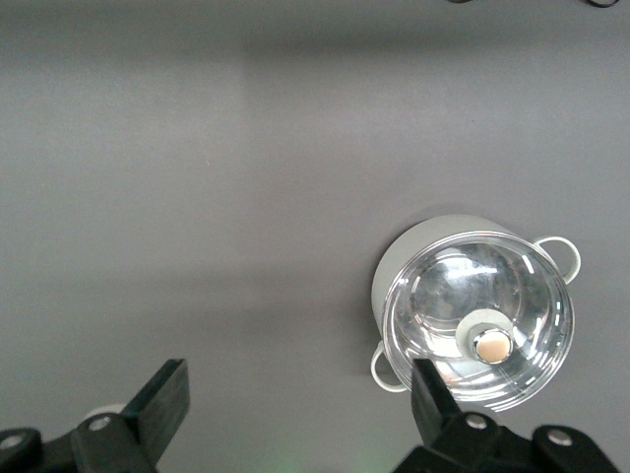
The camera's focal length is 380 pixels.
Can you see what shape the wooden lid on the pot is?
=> The lid isn't wooden; it is round and see-through.
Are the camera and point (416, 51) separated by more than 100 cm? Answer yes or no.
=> No.
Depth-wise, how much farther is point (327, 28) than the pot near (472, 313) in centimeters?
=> 9.3 cm.
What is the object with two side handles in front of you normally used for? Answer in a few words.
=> Cooking food
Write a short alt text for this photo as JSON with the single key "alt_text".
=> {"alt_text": "A pale pot with a clear lid on a plain grey surface, with black gripper fingers at the bottom edge"}
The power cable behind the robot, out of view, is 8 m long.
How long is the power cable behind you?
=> The power cable behind me is 8 m long.
